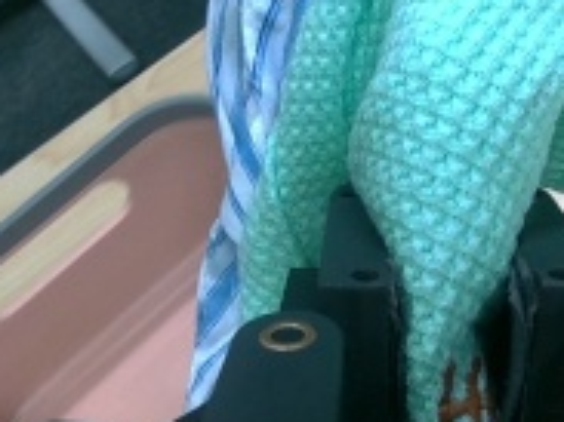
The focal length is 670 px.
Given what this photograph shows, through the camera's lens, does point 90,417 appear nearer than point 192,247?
Yes

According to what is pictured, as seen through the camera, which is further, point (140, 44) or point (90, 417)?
point (140, 44)

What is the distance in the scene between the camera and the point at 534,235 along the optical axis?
87 millimetres

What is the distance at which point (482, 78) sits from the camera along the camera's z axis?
0.083m

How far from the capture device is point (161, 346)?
0.339 meters

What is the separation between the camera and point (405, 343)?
0.278ft

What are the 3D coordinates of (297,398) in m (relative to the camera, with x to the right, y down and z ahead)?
(0.002, 0.019, 0.066)

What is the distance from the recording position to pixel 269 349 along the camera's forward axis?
2.91 inches

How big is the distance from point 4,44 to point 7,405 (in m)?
1.419

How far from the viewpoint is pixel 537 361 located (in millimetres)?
77

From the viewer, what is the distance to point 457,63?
8.4 centimetres

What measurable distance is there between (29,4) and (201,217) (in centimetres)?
148.0

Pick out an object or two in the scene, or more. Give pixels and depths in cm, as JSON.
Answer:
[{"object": "green cloth", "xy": [476, 106], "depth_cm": 8.3}, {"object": "blue-and-white striped cloth", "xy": [260, 13], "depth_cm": 12.3}]

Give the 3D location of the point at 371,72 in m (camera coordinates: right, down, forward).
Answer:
(0.014, -0.021, 0.100)

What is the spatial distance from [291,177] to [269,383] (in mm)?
43

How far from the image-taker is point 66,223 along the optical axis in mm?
305

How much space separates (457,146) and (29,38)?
1.643 m

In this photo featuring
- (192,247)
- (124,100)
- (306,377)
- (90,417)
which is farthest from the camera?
(124,100)
